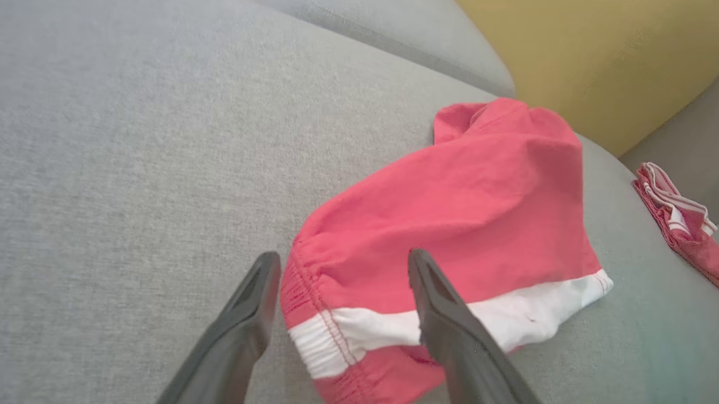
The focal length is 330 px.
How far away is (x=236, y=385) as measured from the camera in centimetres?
6.5

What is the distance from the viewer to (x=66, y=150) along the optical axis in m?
0.162

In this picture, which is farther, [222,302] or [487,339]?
[222,302]

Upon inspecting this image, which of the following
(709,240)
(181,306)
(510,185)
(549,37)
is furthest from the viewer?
(549,37)

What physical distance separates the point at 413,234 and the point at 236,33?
0.840 feet

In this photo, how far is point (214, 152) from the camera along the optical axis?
201 mm

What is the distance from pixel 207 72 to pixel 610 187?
0.527 meters

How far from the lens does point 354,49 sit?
0.398m

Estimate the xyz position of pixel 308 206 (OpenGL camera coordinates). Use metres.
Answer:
(-0.032, -0.003, -0.207)

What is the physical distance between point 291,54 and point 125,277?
0.248m

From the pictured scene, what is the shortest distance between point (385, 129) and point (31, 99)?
0.777 ft

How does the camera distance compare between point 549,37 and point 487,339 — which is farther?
point 549,37

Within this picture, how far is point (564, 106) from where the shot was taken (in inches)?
30.35

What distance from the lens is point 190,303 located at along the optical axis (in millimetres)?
146

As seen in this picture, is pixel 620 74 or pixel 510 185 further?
pixel 620 74

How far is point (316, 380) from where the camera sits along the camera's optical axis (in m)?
0.114

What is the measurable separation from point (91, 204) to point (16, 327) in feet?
0.200

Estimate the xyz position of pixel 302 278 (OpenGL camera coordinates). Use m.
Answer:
(-0.023, -0.031, -0.129)

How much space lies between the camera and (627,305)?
12.12 inches

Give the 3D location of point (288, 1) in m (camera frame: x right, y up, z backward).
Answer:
(-0.130, 0.366, -0.624)

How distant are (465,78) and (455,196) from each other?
24.31 inches

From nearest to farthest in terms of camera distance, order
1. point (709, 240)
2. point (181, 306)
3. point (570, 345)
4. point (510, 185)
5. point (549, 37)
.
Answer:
point (181, 306), point (510, 185), point (570, 345), point (709, 240), point (549, 37)

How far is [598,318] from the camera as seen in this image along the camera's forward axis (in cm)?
27.5
